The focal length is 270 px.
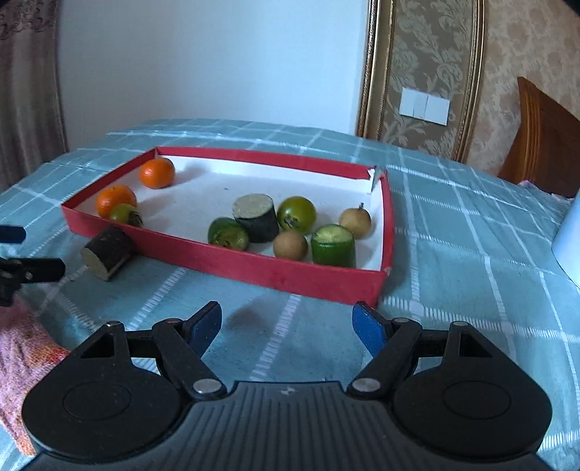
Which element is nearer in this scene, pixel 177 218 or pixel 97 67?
pixel 177 218

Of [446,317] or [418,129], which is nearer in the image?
[446,317]

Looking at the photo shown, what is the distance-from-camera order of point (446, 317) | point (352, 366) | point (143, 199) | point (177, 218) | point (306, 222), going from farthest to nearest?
point (143, 199) > point (177, 218) > point (306, 222) > point (446, 317) > point (352, 366)

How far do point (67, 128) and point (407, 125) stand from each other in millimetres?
1364

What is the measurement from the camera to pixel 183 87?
77.7 cm

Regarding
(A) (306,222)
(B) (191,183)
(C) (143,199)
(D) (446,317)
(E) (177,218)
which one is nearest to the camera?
(D) (446,317)

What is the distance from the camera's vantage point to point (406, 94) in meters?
0.674

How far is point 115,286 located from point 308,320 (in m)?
0.148

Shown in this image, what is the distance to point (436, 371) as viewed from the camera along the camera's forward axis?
57mm

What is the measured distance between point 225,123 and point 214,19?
0.438 meters

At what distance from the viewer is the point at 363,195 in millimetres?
311

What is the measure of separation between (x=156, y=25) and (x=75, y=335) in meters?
1.007

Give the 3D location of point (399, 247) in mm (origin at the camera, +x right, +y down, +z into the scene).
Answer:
(105, 6, 240)

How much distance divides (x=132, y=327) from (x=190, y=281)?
0.056 m

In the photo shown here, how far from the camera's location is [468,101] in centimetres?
65.2

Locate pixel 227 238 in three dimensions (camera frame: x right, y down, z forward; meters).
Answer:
(-0.045, -0.002, 0.200)

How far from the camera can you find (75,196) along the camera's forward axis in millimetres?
226

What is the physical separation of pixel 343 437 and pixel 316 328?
12.6 cm

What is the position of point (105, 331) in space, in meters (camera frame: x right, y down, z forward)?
(-0.062, 0.031, 0.074)

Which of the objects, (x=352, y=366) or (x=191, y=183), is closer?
(x=352, y=366)

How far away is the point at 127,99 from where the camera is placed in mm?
788

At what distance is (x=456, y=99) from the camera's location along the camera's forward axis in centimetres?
65.7

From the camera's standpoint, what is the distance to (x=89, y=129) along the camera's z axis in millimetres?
843
